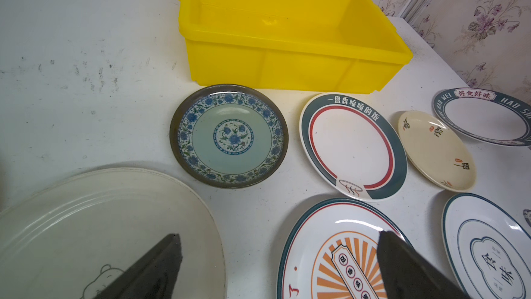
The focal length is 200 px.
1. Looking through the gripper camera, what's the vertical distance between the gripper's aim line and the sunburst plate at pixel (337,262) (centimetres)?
down: 13.9cm
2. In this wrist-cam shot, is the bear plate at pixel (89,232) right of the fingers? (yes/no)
no
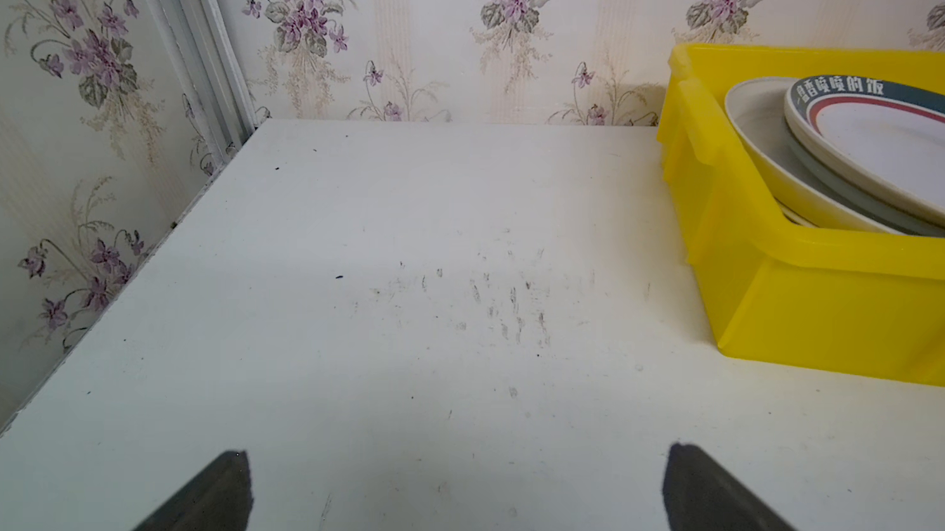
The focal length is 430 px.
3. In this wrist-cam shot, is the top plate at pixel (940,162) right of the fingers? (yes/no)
yes
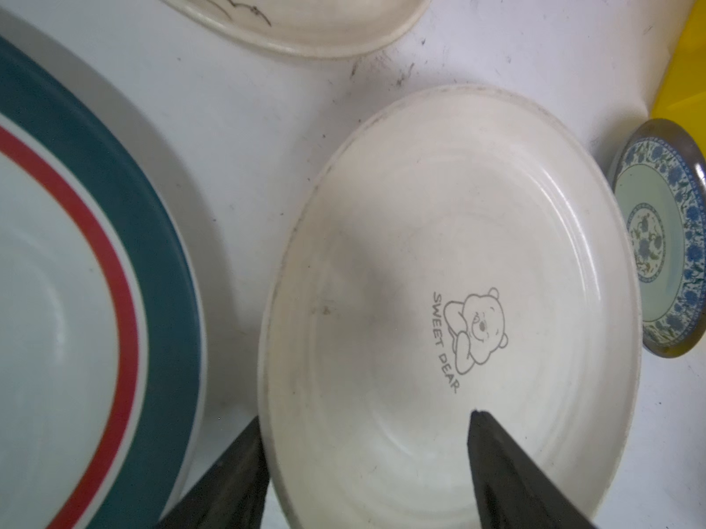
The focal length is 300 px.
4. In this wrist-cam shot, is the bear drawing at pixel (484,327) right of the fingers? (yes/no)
yes
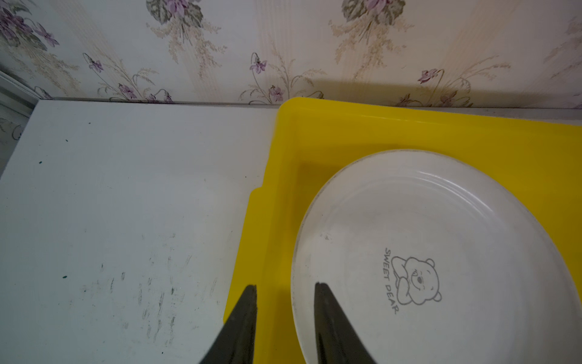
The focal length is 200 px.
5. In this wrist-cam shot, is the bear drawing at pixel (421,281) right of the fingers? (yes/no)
yes
